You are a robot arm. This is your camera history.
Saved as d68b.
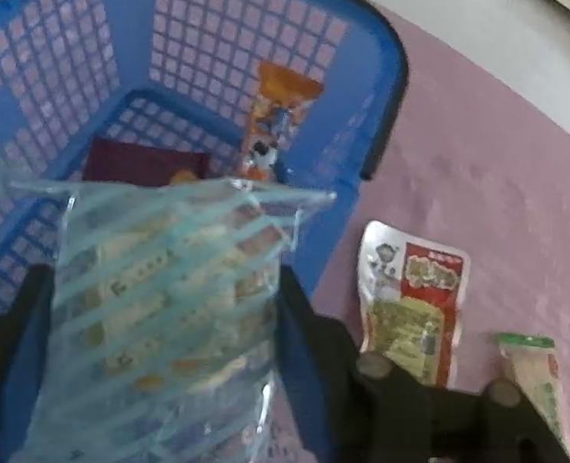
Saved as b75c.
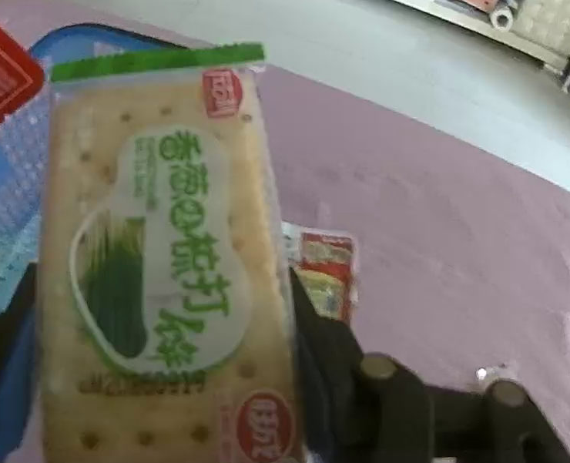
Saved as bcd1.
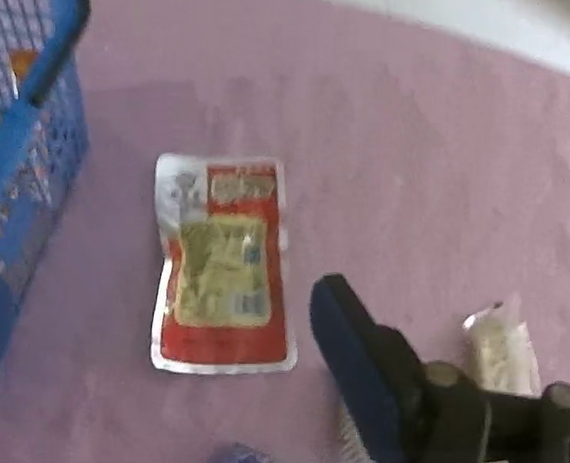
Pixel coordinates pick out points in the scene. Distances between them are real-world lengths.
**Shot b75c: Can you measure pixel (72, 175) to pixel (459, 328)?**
approx. 14 in

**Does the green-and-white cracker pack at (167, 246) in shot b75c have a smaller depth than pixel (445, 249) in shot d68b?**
yes

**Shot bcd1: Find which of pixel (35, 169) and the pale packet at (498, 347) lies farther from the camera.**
the pale packet at (498, 347)

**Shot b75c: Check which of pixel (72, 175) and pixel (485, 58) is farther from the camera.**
pixel (485, 58)

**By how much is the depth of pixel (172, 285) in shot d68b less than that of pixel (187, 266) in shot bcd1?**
6 in

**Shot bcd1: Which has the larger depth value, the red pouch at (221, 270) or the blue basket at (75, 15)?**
the red pouch

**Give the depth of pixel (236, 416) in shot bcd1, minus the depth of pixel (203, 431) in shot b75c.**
6 in

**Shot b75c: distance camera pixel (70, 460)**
approx. 3 in

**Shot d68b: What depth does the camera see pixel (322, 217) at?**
approx. 7 in

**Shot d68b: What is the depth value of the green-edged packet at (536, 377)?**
approx. 12 in

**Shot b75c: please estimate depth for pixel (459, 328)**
approx. 15 in

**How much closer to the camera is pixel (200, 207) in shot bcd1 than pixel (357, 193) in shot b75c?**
6 in

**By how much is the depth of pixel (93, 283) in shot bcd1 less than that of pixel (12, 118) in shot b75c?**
2 in

